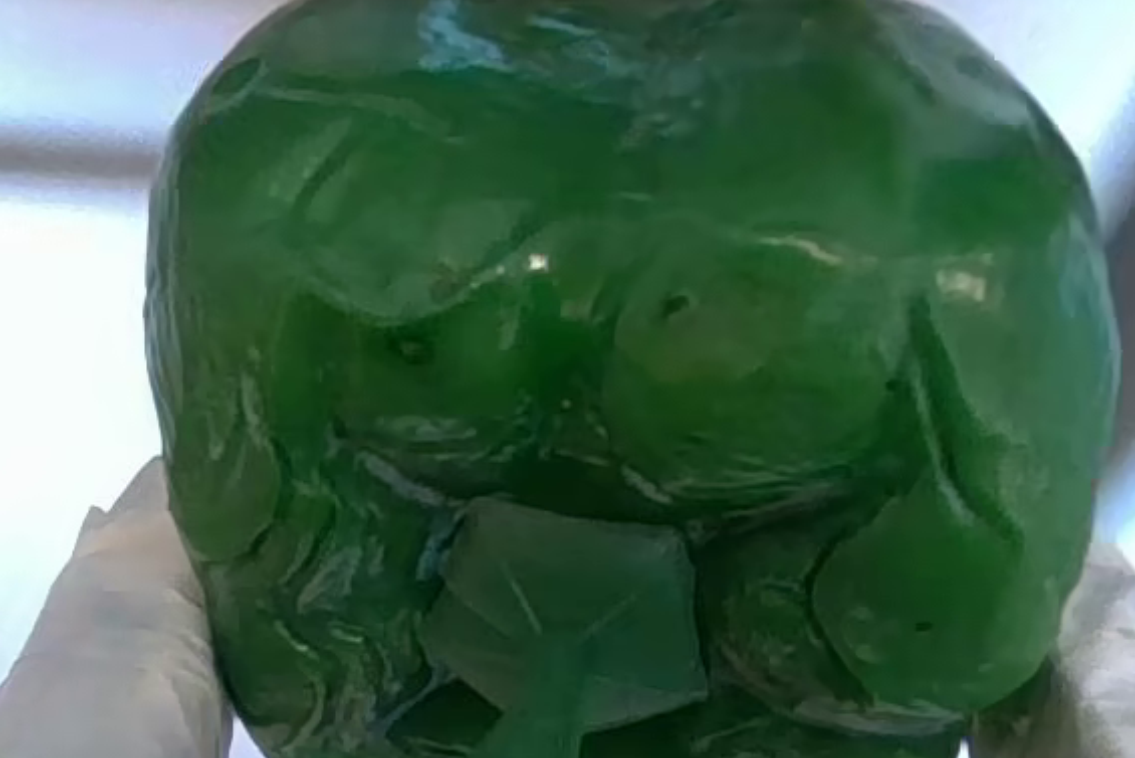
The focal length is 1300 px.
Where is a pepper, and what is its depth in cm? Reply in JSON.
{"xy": [635, 308], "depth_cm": 8.0}
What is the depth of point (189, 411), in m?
0.091
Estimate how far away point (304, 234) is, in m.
0.083
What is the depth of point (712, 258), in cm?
7.8
